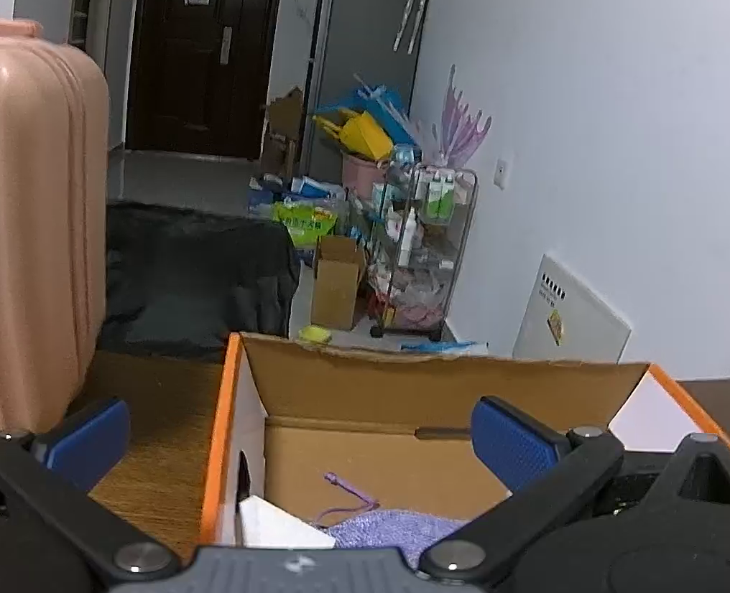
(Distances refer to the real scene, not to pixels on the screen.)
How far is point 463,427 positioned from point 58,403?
277mm

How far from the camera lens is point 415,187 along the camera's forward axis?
1849mm

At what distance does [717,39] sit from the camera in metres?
0.780

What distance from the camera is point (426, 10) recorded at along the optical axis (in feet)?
8.339

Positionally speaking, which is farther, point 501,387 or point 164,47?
point 164,47

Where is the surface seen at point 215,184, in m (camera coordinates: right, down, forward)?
(-1.060, -0.795, 3.671)

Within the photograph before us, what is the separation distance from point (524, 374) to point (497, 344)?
1.345 meters

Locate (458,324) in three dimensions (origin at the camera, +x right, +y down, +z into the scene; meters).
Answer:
(0.346, 0.103, 1.978)

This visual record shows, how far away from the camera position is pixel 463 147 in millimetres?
2040

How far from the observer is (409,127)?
2186mm

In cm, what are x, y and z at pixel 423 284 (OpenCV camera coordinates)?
(22.4, -4.4, 204.9)

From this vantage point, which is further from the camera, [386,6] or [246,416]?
[386,6]

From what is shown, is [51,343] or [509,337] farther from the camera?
[509,337]

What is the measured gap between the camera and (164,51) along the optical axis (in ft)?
12.844

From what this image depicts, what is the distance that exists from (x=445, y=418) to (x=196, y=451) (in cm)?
17.6

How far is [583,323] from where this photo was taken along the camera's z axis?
121.8 cm

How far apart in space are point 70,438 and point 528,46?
1764 mm

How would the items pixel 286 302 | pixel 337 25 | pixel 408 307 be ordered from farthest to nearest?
pixel 337 25 > pixel 408 307 > pixel 286 302

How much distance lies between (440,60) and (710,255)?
1.828m

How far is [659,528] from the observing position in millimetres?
63

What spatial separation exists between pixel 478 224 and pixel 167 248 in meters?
1.173

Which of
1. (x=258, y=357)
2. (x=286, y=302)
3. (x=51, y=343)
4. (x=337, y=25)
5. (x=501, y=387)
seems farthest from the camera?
(x=337, y=25)

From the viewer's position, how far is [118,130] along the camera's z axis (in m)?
3.974
